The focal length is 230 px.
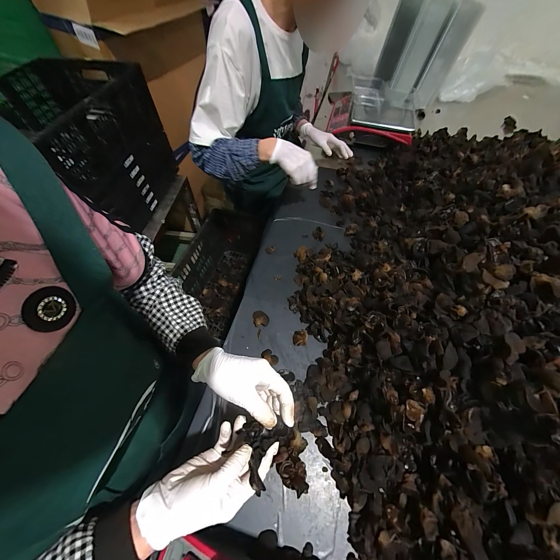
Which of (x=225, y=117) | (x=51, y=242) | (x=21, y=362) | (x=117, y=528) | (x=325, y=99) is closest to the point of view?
(x=21, y=362)

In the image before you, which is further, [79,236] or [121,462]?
[121,462]

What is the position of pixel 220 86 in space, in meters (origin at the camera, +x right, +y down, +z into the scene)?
(-0.140, -0.460, 0.558)

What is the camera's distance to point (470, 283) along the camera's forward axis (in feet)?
1.280

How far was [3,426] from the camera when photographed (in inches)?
6.01

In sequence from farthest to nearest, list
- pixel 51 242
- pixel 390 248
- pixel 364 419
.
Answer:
pixel 390 248
pixel 364 419
pixel 51 242

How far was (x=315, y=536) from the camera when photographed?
14.50 inches

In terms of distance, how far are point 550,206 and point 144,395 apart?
673 mm

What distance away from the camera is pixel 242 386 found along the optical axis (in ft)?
1.044

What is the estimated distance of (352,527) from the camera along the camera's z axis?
0.372 metres

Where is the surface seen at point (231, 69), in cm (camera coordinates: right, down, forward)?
(-10.9, -47.1, 52.5)

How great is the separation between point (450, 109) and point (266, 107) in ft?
3.266

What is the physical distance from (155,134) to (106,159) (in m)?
0.266

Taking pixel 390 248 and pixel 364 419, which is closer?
pixel 364 419

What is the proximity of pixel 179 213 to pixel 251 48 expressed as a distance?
107.2 cm

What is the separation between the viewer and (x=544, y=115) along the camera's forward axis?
110.2 centimetres

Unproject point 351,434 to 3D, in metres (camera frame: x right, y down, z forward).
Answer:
(0.126, 0.274, 0.416)

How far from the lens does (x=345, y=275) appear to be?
54.6cm

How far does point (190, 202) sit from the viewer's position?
1346 millimetres

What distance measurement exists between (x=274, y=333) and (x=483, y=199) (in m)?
0.510

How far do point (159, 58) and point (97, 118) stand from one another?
0.299m

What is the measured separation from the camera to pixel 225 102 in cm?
57.9

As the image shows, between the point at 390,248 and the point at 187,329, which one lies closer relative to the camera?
the point at 187,329
